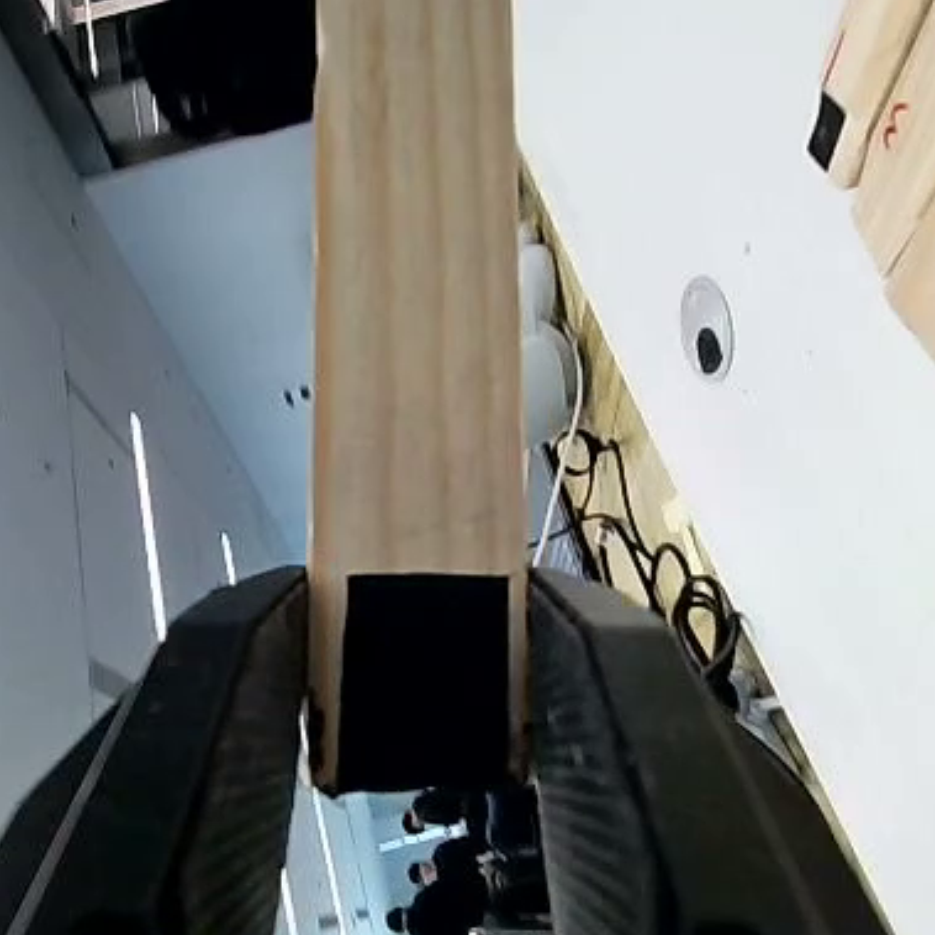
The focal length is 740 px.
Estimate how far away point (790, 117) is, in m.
0.305
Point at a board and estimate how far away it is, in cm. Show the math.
Pixel: (415, 541)
Endpoints: (317, 373), (519, 373)
Size in pixels = 519 − 317 = 202 px
Actual size ≈ 2.7 cm
Distance from the camera = focal length × actual size / size in pixels = 740 × 2.7 / 202 = 9.9 cm
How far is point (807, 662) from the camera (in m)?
0.402
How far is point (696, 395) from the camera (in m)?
0.448
